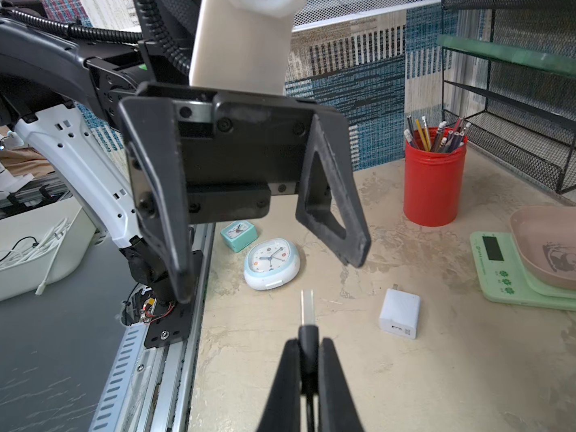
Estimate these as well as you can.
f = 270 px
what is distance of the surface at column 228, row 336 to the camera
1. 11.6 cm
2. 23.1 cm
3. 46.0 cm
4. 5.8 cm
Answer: 3.
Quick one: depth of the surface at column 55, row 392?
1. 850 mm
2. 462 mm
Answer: 2.
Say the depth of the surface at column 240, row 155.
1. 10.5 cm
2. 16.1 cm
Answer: 2.
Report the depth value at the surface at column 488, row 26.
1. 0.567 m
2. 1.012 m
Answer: 1.
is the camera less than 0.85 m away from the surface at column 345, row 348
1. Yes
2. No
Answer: 1.
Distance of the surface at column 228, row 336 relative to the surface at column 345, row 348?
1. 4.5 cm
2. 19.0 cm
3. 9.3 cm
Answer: 2.
